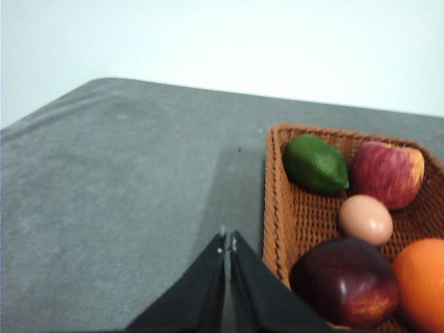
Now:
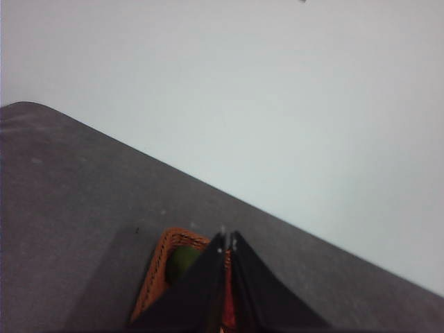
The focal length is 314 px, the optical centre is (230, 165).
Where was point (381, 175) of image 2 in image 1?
out of view
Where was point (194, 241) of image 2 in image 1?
[306, 132]
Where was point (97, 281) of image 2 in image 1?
[216, 195]
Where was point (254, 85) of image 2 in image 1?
out of view
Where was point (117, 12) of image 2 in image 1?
out of view
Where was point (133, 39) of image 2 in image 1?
out of view
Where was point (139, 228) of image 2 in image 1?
[240, 147]
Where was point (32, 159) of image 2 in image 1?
[118, 116]
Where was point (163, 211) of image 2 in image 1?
[260, 130]
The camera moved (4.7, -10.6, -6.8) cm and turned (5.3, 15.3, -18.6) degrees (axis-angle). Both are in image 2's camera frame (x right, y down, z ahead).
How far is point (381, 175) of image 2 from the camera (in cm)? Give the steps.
In image 1: out of view, so can't triangulate
Estimated depth ≈ 81.0 cm
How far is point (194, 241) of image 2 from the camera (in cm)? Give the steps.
In image 1: (306, 132)
Lens distortion: small
Corrected for the turn = (306, 132) rotated by (-5.3, -15.3, 18.6) degrees = (224, 173)
Parallax in y = 173 - 241 = -68 px
Pixels from centre = 173 - 165 = 8 px
Depth = (focal length · move down - pixels from centre · move ahead) / parallax = (314 · (-10.6) - 8 · (-6.8)) / (-68) = (-3328.4 - (-54.4)) / (-68) = -3274 / (-68) = 48.1 cm
